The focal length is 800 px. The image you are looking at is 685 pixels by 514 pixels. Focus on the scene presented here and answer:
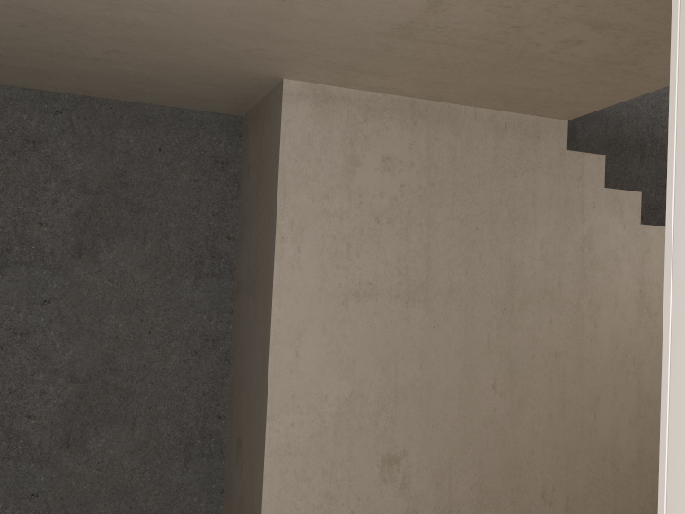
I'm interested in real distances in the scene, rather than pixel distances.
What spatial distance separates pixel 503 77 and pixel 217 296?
6.31ft

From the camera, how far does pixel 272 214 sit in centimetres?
381

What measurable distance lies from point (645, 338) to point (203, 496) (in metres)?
2.60

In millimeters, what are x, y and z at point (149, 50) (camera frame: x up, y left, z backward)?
(891, 836, -3448)

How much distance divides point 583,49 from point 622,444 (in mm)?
2244

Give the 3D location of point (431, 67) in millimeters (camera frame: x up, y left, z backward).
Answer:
(829, -389, -3531)

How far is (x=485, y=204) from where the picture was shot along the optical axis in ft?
13.6

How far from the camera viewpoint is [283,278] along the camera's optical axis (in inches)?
147

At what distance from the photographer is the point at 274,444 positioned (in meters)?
3.68

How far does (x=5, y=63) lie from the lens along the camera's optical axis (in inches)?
146

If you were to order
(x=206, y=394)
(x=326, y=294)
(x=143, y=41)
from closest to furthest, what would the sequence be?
(x=143, y=41) < (x=326, y=294) < (x=206, y=394)

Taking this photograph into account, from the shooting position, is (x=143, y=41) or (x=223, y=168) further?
(x=223, y=168)

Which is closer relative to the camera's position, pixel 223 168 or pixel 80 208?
pixel 80 208

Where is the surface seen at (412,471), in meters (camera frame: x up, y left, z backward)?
(-1.06, -0.35, -3.92)

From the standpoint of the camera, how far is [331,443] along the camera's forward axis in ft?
12.4

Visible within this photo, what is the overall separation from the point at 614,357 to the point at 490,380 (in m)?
0.78

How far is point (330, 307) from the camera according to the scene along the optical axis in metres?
3.81

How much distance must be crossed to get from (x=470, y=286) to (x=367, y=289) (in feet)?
1.87

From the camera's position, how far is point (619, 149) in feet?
17.9

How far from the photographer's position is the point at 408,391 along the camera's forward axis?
393cm

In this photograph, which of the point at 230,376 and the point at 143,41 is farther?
the point at 230,376

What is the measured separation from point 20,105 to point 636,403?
3.67 meters

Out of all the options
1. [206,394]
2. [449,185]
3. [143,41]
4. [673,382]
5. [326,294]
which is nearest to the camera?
[673,382]
